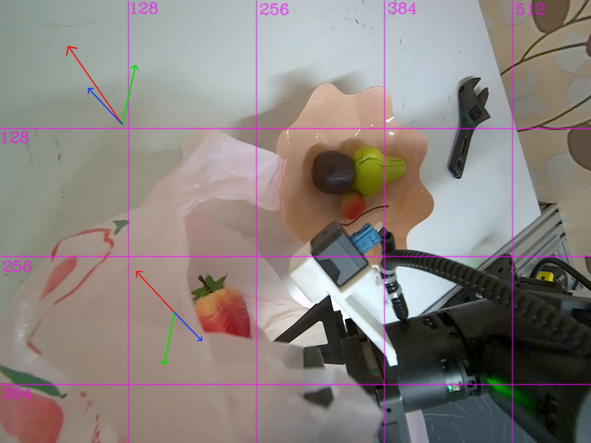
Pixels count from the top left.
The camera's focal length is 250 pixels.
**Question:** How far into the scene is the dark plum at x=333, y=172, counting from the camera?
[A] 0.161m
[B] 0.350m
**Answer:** [B]

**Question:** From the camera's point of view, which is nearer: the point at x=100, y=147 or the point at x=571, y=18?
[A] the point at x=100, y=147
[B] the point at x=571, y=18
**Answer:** [A]

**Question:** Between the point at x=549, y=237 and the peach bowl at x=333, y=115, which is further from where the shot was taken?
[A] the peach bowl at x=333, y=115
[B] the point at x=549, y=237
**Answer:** [B]

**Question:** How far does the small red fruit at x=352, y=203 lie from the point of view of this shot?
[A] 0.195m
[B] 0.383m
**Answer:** [B]

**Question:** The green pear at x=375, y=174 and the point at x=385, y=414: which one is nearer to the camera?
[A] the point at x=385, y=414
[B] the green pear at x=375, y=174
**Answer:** [A]

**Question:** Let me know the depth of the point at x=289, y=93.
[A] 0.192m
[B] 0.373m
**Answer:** [B]

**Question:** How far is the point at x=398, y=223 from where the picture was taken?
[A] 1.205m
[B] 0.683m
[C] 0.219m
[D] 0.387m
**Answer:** [D]

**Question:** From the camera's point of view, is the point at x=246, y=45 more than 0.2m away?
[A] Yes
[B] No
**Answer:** [A]

